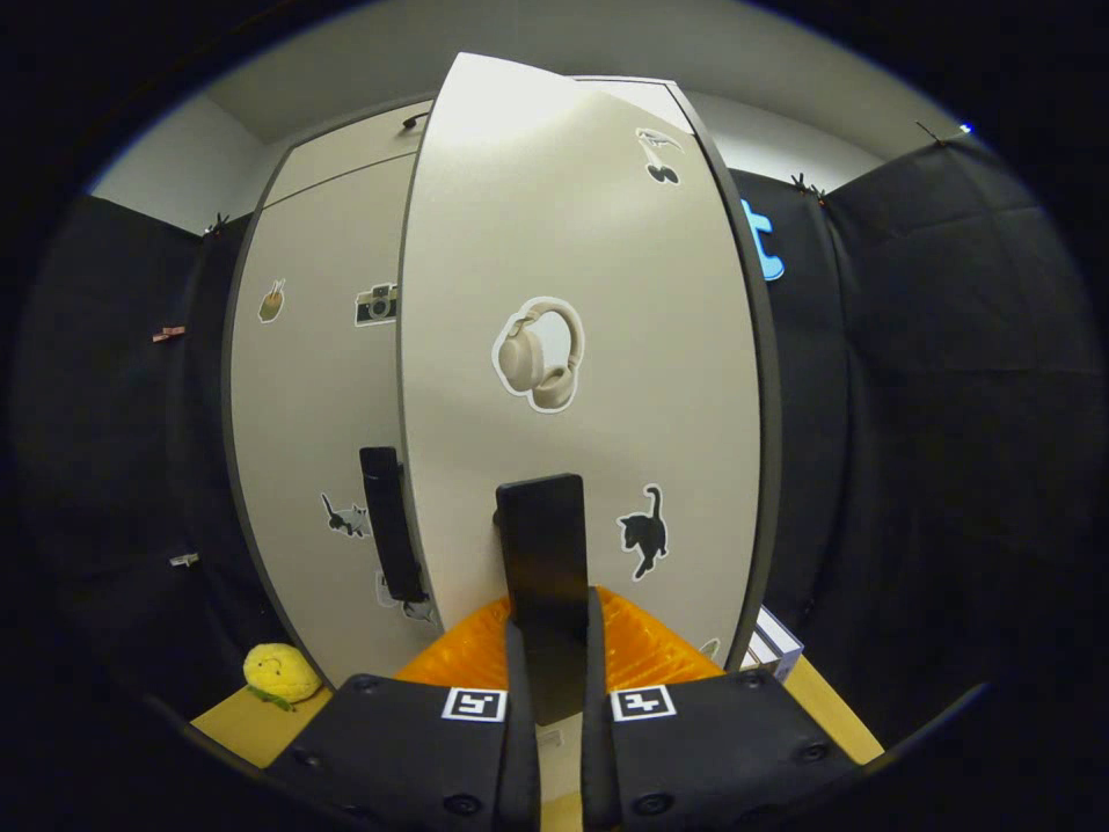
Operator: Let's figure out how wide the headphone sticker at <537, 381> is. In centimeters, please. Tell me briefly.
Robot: Roughly 3.3cm.
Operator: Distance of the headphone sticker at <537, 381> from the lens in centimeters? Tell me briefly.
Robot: Around 13.0cm.
